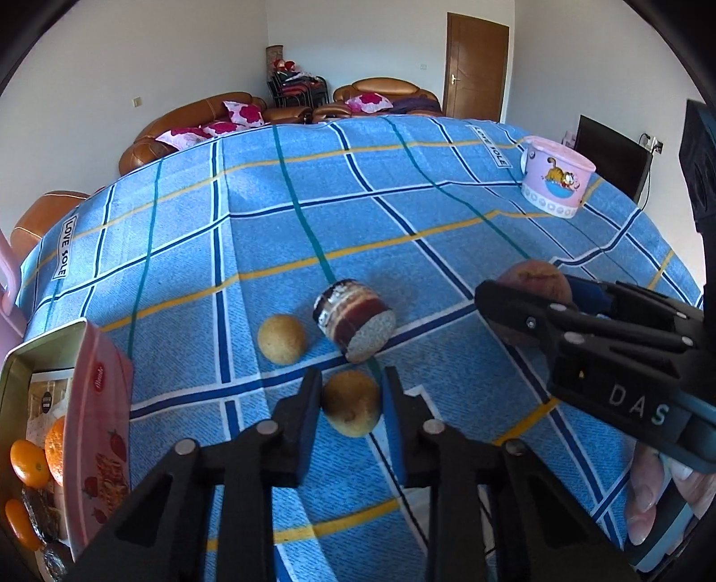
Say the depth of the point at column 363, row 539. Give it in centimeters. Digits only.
8.2
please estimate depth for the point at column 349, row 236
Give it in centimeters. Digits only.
21.2
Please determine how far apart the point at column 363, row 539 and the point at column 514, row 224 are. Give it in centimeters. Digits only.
27.0
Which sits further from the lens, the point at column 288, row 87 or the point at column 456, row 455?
point at column 288, row 87
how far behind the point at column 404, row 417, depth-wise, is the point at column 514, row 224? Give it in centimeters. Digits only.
13.6
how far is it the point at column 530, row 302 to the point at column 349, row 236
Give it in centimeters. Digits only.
14.9
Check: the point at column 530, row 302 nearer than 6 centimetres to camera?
No
